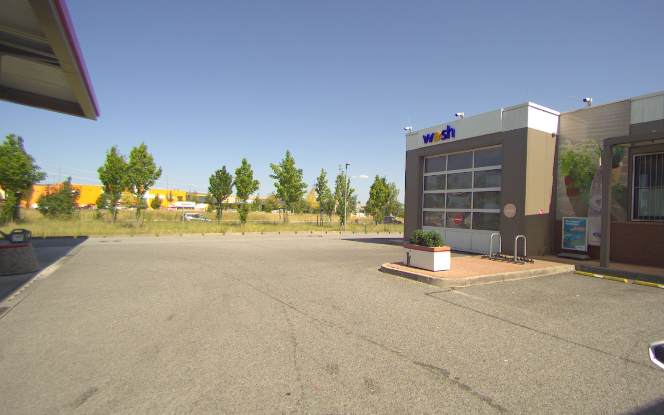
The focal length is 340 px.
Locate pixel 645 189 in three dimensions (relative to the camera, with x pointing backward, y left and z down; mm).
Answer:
(-8978, -8206, -525)

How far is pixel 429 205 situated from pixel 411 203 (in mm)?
807

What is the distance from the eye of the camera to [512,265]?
7967 millimetres

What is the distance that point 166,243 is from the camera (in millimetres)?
12903

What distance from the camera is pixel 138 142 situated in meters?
21.4

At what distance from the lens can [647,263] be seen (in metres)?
8.71

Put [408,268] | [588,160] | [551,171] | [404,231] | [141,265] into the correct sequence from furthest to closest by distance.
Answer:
[404,231]
[551,171]
[588,160]
[141,265]
[408,268]

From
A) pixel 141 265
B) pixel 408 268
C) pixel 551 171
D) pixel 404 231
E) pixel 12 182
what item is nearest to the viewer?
pixel 408 268

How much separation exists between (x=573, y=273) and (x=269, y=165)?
25107 millimetres

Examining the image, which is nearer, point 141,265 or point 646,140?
point 141,265

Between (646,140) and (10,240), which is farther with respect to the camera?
(646,140)

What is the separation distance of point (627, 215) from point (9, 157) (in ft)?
98.5

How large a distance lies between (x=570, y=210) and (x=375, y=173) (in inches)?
1007

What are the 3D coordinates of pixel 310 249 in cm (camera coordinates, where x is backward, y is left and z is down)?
(-1144, 81, 126)

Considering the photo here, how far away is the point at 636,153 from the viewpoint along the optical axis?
912 cm

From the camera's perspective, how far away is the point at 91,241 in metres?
12.9

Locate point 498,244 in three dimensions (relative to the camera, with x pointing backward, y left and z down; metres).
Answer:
(-10.58, -5.11, 1.02)

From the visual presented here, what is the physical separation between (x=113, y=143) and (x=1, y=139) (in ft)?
20.2

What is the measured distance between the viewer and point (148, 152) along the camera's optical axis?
2181cm

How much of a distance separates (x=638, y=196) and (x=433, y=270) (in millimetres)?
6534

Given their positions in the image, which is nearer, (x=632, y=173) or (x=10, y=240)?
(x=10, y=240)

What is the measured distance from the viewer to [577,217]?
9836mm

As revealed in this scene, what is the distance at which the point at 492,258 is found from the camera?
349 inches
